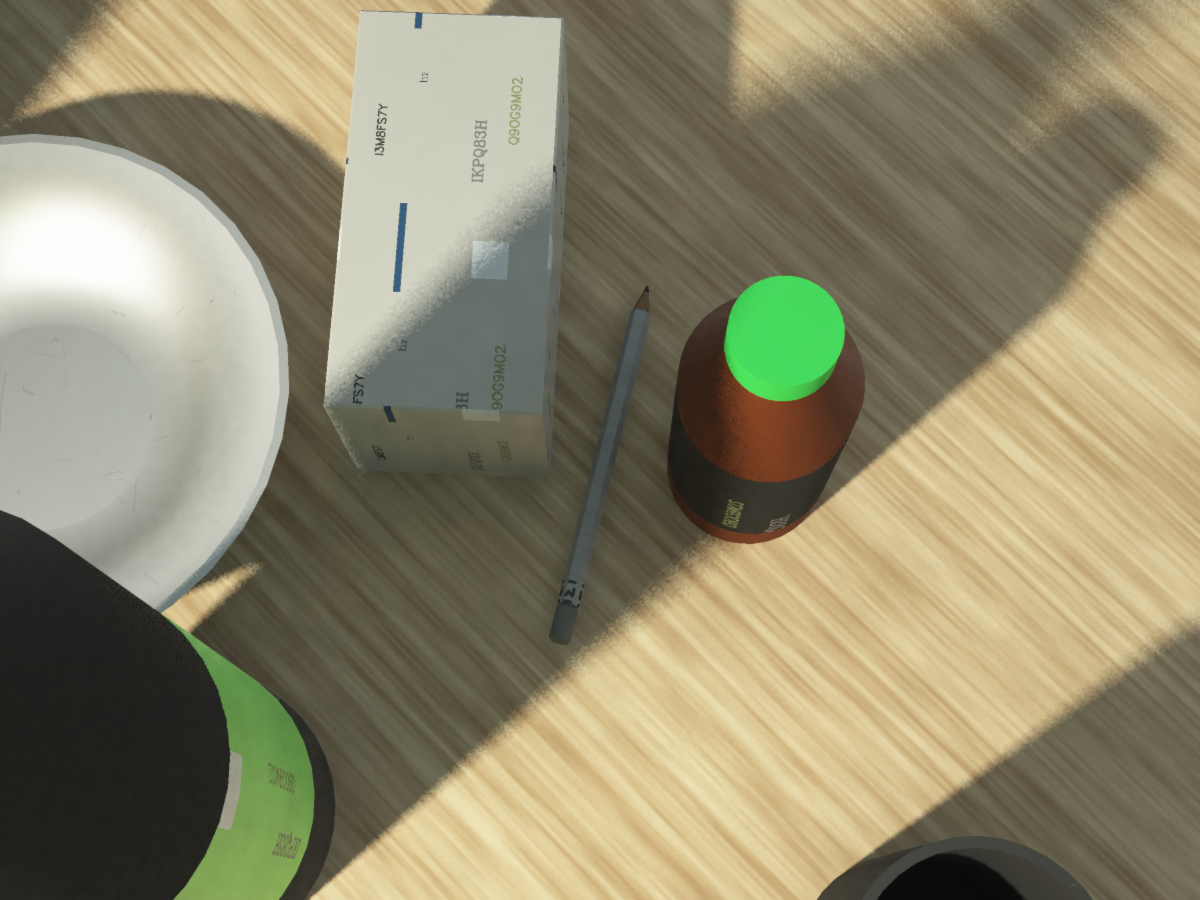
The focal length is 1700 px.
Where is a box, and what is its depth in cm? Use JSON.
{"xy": [451, 245], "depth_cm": 50.8}
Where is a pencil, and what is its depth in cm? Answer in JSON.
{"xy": [601, 472], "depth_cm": 55.7}
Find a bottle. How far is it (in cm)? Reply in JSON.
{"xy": [762, 410], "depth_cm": 45.1}
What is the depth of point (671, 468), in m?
0.542
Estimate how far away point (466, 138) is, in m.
0.518
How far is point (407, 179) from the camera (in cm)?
51.4
